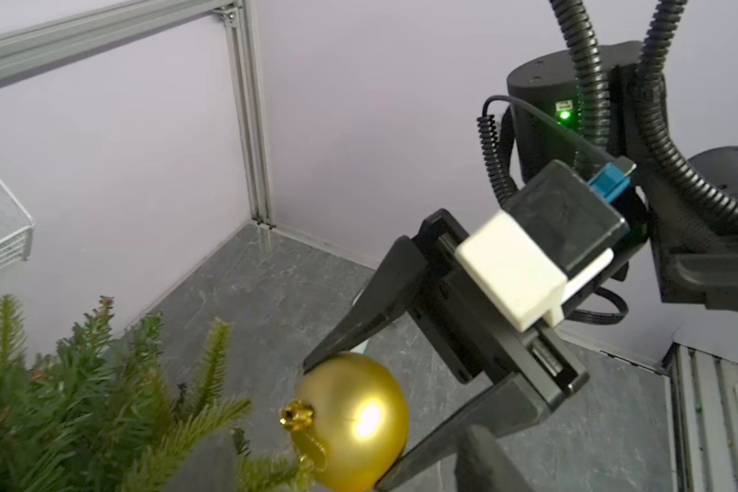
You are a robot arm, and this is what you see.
For my lab report, what is the width of the matte gold ornament?
a. 98 millimetres b. 51 millimetres c. 364 millimetres d. 189 millimetres
Answer: b. 51 millimetres
